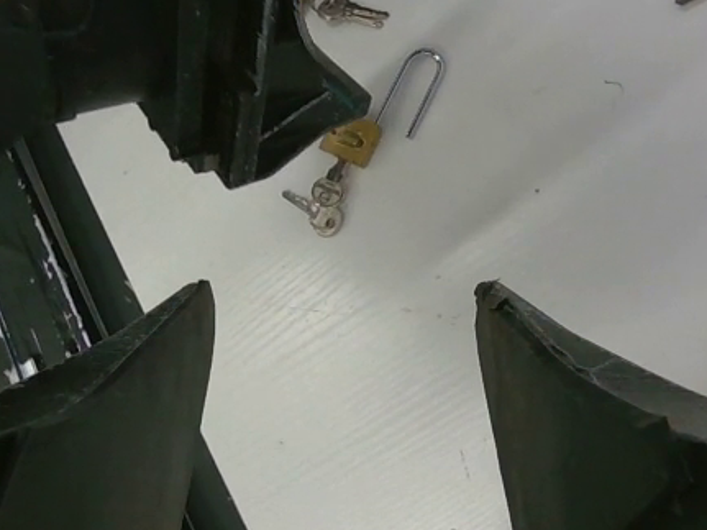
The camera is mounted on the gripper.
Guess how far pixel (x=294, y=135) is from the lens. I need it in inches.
10.8 inches
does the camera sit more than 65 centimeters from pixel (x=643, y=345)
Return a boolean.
false
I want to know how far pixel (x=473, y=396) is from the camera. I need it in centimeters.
33.6 centimeters
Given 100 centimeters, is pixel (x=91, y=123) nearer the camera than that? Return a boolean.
true
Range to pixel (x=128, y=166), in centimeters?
43.6 centimeters
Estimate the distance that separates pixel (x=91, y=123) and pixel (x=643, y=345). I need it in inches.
15.2 inches
